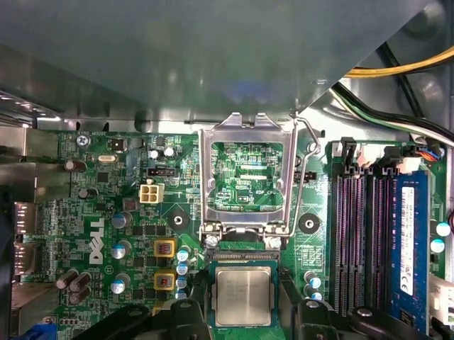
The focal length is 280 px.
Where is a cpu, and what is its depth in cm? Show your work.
Location: (244, 295)
Opposite edges: (242, 266), (242, 326)
Size in the image = 326 − 266 = 60 px
Physical size ≈ 3.3 cm
Distance = focal length × physical size / size in the image = 280 × 3.3 / 60 = 15.4 cm
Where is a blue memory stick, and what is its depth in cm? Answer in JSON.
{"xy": [411, 241], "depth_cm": 13.8}
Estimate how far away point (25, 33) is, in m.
0.067
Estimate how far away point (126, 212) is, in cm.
16.1
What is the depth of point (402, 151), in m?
0.163
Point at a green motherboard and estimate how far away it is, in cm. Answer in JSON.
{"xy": [127, 212], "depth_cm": 16.0}
